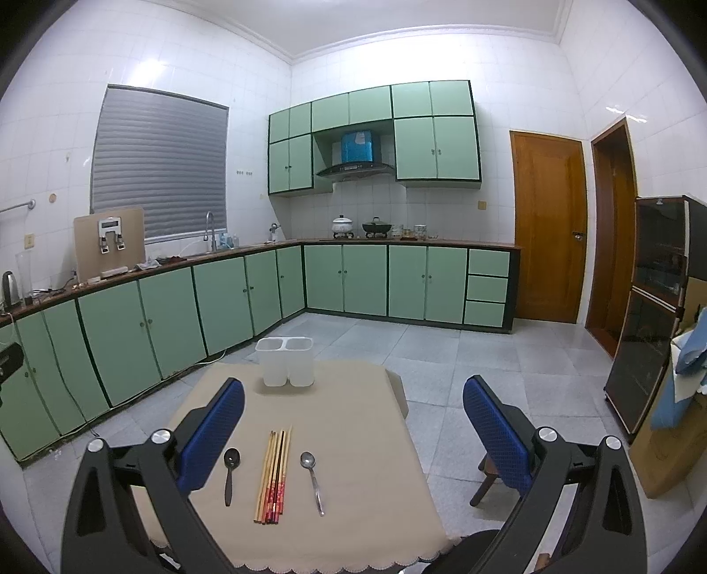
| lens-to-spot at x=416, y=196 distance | 273 centimetres |
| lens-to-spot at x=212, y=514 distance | 30 centimetres |
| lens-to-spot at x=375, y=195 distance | 290 centimetres |
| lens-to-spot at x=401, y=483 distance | 40 centimetres |
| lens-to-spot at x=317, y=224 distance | 327 centimetres |
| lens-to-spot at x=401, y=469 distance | 43 centimetres |
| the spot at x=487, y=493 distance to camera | 75 centimetres |
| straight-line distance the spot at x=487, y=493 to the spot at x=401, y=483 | 70 centimetres |
